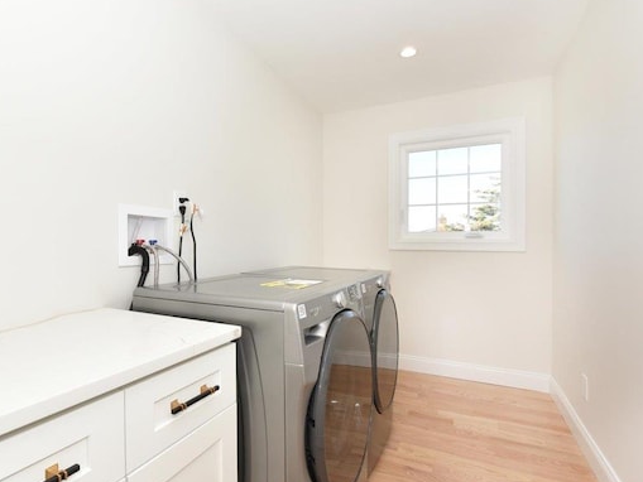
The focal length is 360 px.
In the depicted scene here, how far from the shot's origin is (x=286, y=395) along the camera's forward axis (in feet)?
3.37

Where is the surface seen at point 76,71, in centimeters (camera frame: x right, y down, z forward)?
(-86, -59, 121)

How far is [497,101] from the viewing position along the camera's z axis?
2847mm

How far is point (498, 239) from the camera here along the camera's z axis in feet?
9.35

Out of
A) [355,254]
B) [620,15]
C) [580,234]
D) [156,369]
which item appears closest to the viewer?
[156,369]

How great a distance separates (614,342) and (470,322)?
1340 mm

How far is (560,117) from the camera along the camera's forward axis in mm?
2488

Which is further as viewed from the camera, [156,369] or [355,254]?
[355,254]

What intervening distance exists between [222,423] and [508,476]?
1519 millimetres

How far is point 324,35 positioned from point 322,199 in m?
1.47

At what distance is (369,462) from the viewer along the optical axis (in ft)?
5.40

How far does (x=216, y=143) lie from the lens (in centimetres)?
189

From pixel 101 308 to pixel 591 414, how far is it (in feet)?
7.51

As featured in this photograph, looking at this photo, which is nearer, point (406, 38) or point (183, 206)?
point (183, 206)

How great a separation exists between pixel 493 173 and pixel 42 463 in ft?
10.1

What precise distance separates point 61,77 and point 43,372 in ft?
3.36

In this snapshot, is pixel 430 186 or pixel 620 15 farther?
pixel 430 186

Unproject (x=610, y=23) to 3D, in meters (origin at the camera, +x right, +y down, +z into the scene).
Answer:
(1.24, -0.94, 1.69)

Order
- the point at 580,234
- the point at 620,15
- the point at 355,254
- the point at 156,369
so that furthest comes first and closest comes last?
the point at 355,254, the point at 580,234, the point at 620,15, the point at 156,369

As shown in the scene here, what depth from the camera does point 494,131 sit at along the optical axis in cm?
285

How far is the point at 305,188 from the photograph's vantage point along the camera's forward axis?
2977 mm

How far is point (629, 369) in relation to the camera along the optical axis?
145cm

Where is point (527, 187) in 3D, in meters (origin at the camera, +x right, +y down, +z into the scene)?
(1.49, -0.39, 2.77)
